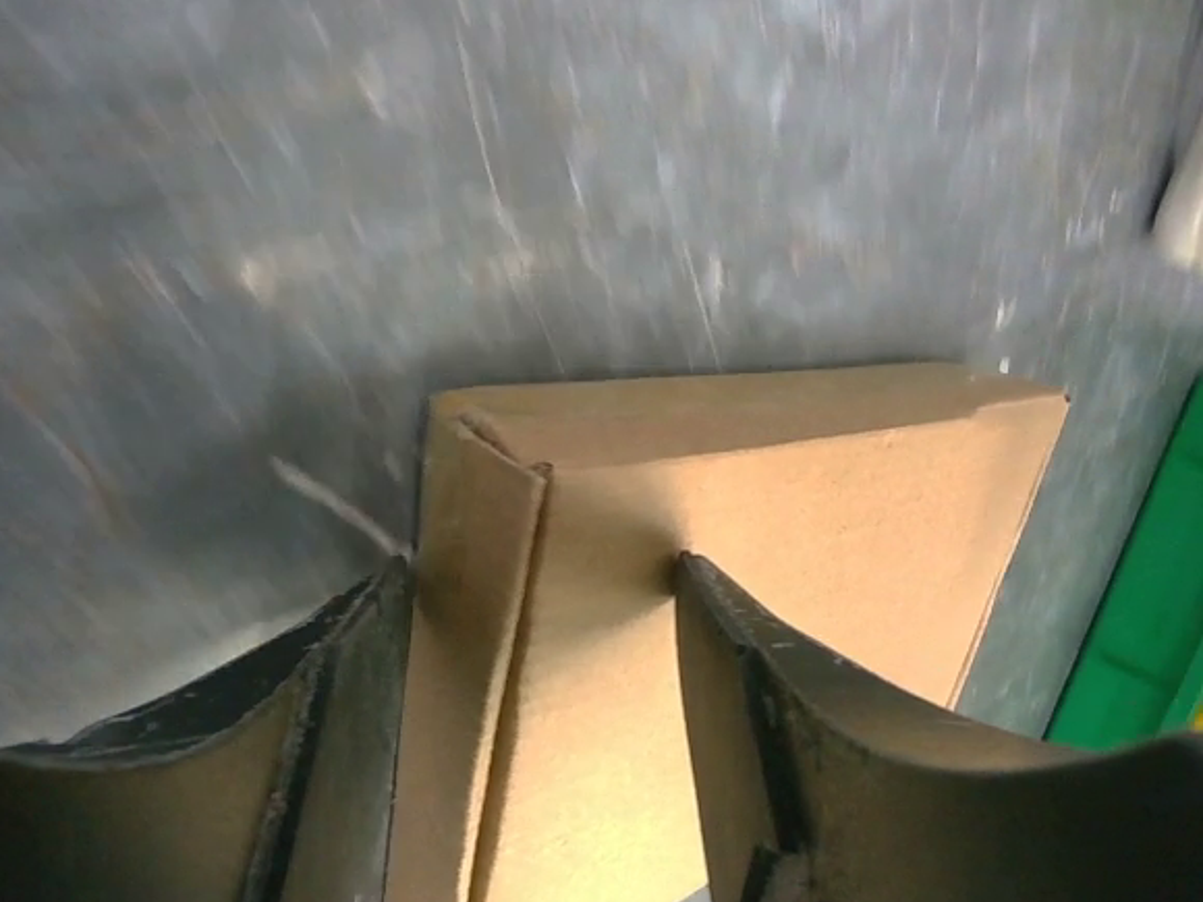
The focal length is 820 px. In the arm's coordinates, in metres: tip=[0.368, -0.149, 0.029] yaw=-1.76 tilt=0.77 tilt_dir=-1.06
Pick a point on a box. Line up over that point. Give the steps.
Box: at (859, 494)
Spot straight below the gripper: (539, 580)
Gap right in the image ~ 0.082 m
Gap up in the image ~ -0.001 m
Image right, in the arm's axes = (cos(yaw), sin(yaw)) = (cos(-1.76), sin(-1.76)) = (-0.188, -0.982)
Image up, in the arm's axes = (-sin(yaw), cos(yaw)) = (0.982, -0.188)
Move = gap right * image right + gap up * image up = 0.082 * (-0.188, -0.982) + (-0.001) * (0.982, -0.188) = (-0.016, -0.080) m
Target = tip + move = (0.368, -0.149) + (-0.016, -0.080) = (0.352, -0.229) m
Distance to move = sqrt((-0.016)**2 + (-0.080)**2) = 0.082 m
Lined up before the move (within 0.02 m)? 0.082 >= 0.02, so no
